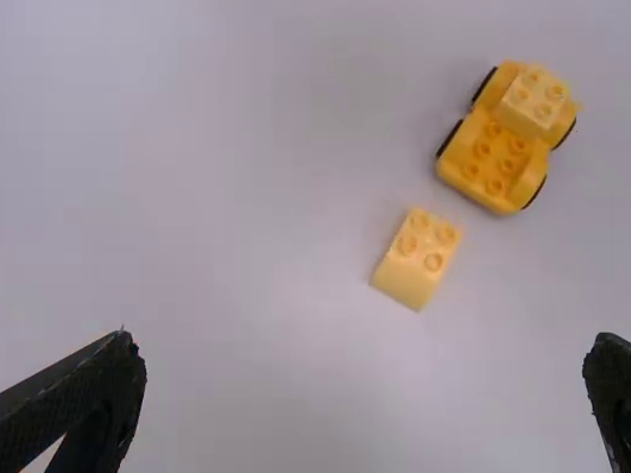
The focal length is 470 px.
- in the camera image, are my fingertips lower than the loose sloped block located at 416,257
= yes
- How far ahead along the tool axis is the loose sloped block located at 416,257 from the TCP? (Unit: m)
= 0.135
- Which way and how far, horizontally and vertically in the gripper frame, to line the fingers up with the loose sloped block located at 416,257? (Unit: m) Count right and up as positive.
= 0.030, -0.066
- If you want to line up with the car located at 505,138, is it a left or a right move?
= right
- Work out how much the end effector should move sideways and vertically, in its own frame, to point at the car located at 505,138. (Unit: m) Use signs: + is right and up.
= 0.088, -0.021
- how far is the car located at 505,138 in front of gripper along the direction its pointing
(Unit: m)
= 0.195
